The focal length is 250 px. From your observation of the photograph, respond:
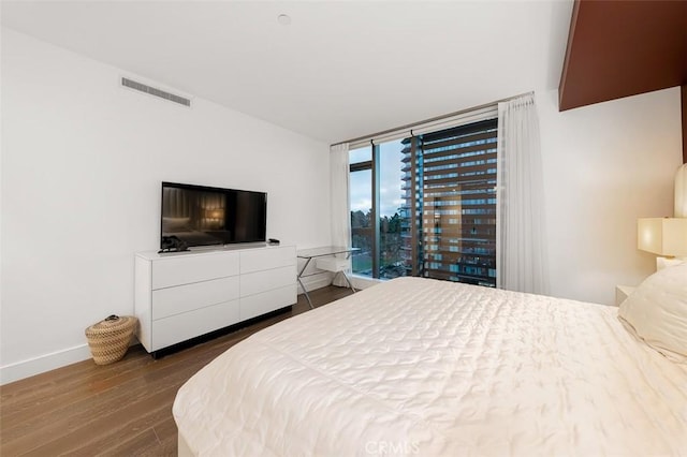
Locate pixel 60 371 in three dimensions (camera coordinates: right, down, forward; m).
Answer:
(-2.19, 1.11, 1.95)

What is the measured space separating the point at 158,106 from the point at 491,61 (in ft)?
10.3

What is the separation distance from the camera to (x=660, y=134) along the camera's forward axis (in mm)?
2158

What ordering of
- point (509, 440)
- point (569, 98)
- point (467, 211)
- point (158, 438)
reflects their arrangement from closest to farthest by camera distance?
1. point (509, 440)
2. point (158, 438)
3. point (569, 98)
4. point (467, 211)

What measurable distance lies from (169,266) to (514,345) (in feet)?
8.12

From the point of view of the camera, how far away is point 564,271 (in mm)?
2551

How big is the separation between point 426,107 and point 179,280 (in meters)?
3.18

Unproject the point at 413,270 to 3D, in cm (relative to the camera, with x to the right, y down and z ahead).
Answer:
(104, 63, 374)

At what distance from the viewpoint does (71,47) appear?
202cm

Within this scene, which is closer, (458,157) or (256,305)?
(256,305)

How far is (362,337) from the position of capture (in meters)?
1.13

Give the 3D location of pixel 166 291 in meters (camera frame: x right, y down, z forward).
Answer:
(-1.51, 0.54, 2.15)

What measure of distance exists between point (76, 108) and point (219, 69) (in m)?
1.19

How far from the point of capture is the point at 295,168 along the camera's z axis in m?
3.89

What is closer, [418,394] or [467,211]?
[418,394]

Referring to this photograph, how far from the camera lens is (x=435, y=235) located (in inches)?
141

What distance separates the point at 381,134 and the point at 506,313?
3153mm

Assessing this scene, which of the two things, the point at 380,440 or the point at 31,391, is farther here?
the point at 31,391

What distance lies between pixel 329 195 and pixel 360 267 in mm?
1383

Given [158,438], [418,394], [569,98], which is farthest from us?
[569,98]

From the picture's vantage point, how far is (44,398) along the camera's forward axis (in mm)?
1662

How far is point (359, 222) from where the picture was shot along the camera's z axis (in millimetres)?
4344

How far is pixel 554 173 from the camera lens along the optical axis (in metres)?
2.59
